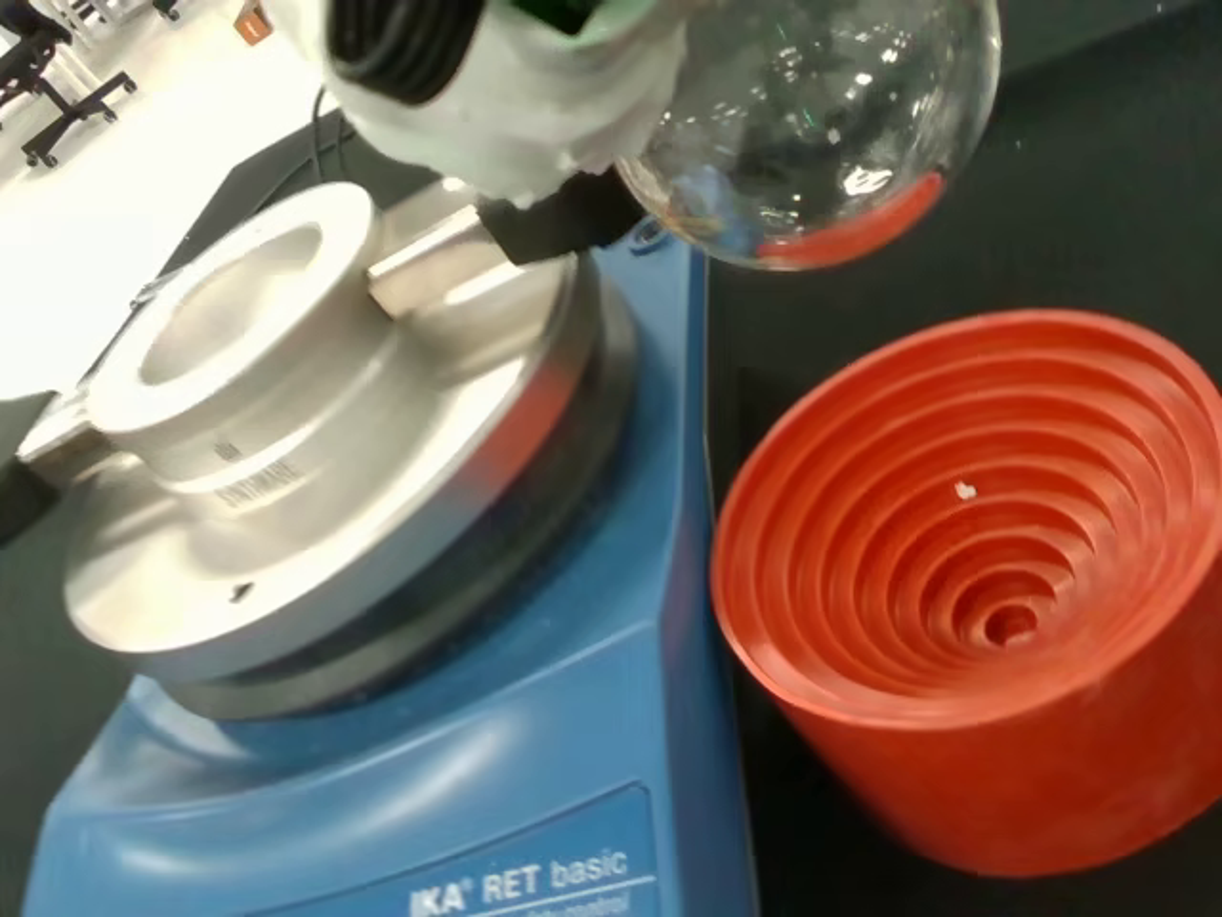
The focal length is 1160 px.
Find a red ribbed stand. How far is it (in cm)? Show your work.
Location: (969, 583)
Edge pixels: (967, 321), (967, 868)
Apparent size = 868 - 321 = 547 px
Real size ~ 10.5 cm
Depth = focal length * real size / apparent size = 1160 * 10.5 / 547 = 22.3 cm
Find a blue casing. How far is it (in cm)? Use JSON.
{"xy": [554, 774], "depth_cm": 19.7}
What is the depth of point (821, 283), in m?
0.36
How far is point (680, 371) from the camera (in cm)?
26.3
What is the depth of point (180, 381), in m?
0.24
